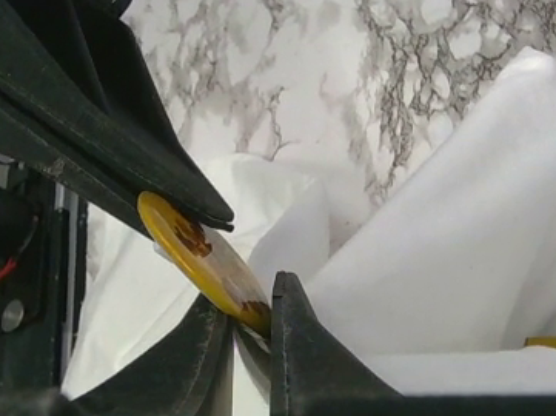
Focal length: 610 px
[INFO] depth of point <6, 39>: 127 millimetres
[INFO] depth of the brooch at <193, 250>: 131 millimetres
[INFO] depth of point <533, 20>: 375 millimetres
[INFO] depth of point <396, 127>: 402 millimetres
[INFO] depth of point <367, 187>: 397 millimetres
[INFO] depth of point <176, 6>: 611 millimetres
